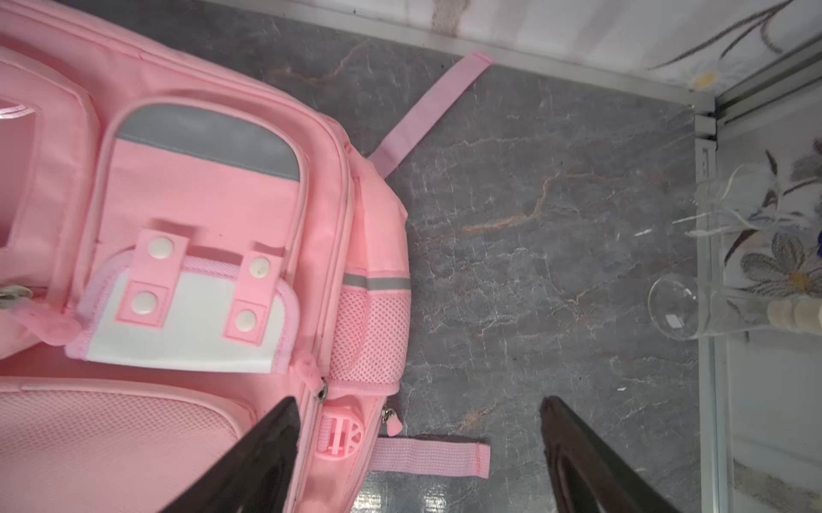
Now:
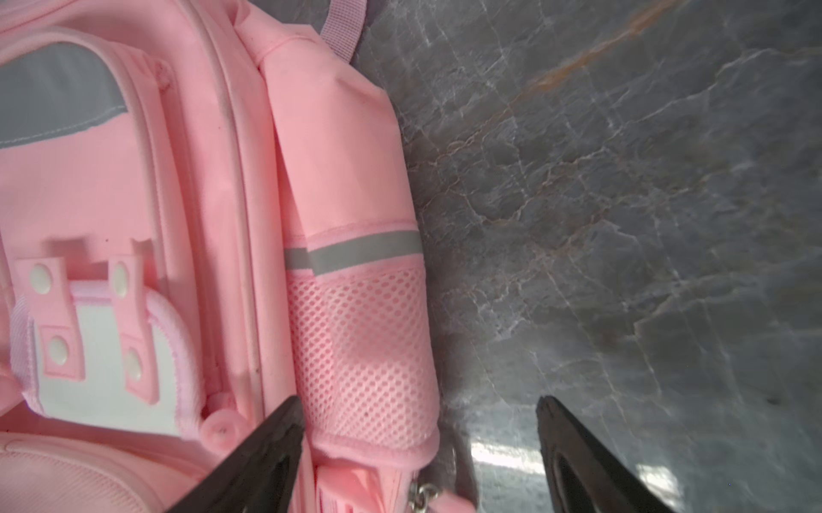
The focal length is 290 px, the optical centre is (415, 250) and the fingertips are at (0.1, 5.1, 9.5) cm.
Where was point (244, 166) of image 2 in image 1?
[344, 227]
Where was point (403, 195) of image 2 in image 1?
[407, 259]
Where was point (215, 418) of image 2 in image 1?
[304, 356]
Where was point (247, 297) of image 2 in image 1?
[327, 294]
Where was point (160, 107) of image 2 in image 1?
[309, 183]
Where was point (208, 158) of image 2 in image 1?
[322, 216]
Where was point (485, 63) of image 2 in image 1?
[448, 211]
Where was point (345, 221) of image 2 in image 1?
[391, 268]
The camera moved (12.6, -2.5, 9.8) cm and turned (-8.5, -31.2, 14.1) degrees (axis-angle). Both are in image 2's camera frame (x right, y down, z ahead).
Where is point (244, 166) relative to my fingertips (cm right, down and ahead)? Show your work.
In image 1: (344, 227)
Lens distortion: small
With the camera's turn undone = (344, 227) rotated by (8.5, 31.2, -14.1) degrees = (496, 180)
Shift in x = 496 - 244 = 252 px
Pixels from centre = 496 - 415 = 81 px
Depth = (focal length · move right - pixels from centre · move ahead) / shift = (290 · 12.6 - 81 · 9.8) / 252 = (3654 - 793.8) / 252 = 2860.2 / 252 = 11.3 cm
Right of the camera ≈ -6.7 cm
Down from the camera ≈ -3.1 cm
Offset = (right, down, depth) - fingertips = (-6.7, -3.1, 11.3) - (0.1, 5.1, 9.5) = (-6.8, -8.2, 1.8) cm
Between the fingers? no
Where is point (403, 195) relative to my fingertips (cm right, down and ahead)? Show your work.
In image 1: (407, 259)
Lens distortion: small
With the camera's turn undone = (407, 259) rotated by (8.5, 31.2, -14.1) degrees = (576, 193)
Shift in x = 576 - 403 = 173 px
Pixels from centre = 576 - 415 = 161 px
Depth = (focal length · move right - pixels from centre · move ahead) / shift = (290 · 12.6 - 161 · 9.8) / 173 = (3654 - 1577.8) / 173 = 2076.2 / 173 = 12.0 cm
Right of the camera ≈ -0.5 cm
Down from the camera ≈ -2.1 cm
Offset = (right, down, depth) - fingertips = (-0.5, -2.1, 12.0) - (0.1, 5.1, 9.5) = (-0.6, -7.2, 2.5) cm
Between the fingers? no
